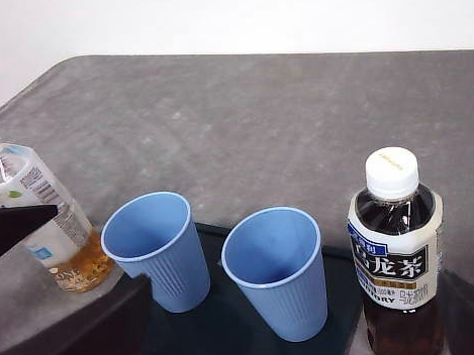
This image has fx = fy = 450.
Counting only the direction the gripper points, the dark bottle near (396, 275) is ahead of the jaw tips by 0.144 m.
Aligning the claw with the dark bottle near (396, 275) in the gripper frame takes 0.065 m to the right and 0.092 m down.
